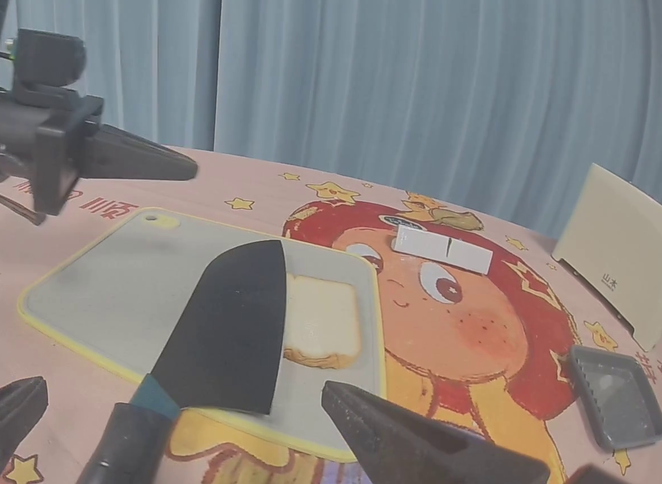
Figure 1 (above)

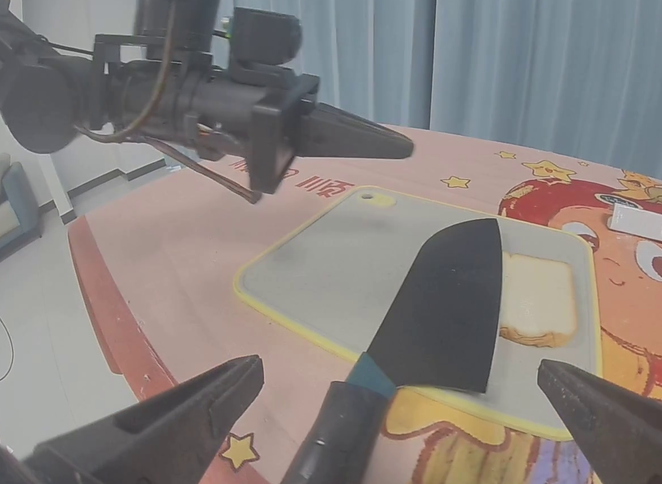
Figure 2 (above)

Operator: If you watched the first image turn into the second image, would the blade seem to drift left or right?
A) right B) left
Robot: A
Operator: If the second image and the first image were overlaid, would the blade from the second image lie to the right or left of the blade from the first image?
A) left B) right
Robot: B
